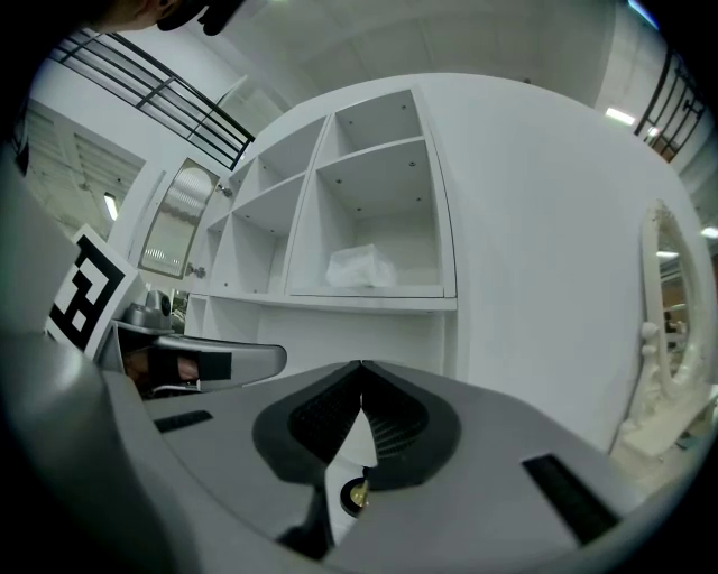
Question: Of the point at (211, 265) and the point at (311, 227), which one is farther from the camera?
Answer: the point at (211, 265)

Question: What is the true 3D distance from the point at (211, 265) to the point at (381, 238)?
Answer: 818 millimeters

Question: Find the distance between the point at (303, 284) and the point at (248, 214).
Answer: 468 millimeters

